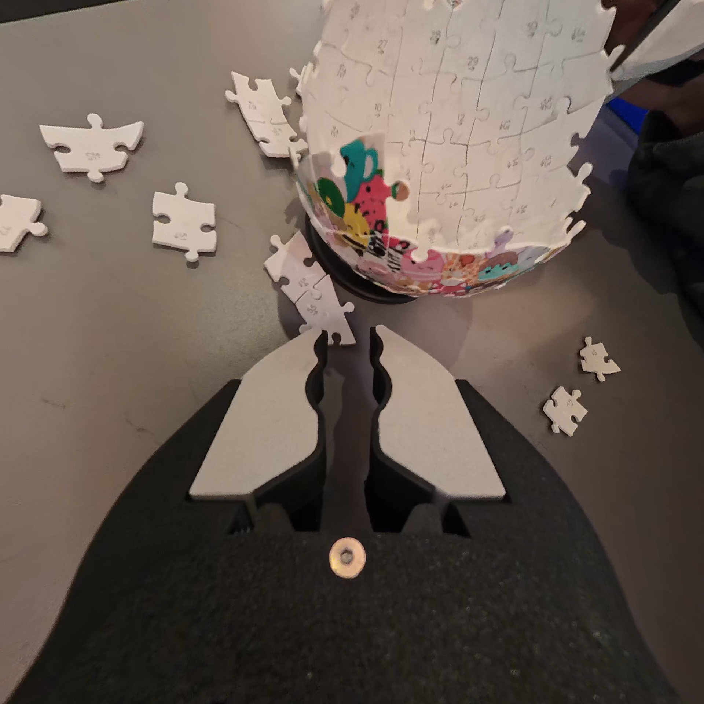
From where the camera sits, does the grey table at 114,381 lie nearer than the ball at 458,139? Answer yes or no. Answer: yes
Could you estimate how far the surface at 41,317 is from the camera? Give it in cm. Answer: roughly 11.8 centimetres
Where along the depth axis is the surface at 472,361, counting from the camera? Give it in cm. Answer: roughly 18.8 centimetres
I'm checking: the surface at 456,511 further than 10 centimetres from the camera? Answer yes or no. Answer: no
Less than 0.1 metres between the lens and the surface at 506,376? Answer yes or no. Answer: no
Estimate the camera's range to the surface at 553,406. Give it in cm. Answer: roughly 19.9 centimetres
